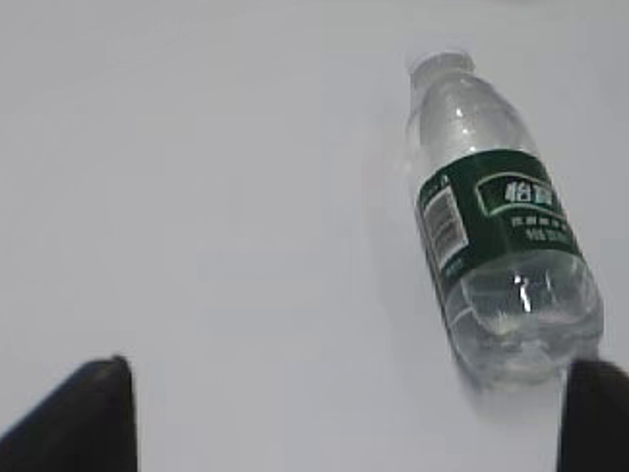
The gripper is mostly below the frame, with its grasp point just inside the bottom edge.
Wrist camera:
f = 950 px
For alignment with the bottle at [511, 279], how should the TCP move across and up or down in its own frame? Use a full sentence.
The alignment correction needed for the bottle at [511, 279] in gripper coordinates is 6.9 cm right and 9.3 cm down.
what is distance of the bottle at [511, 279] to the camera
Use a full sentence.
From the lens, the bottle at [511, 279] is about 36.5 cm away.
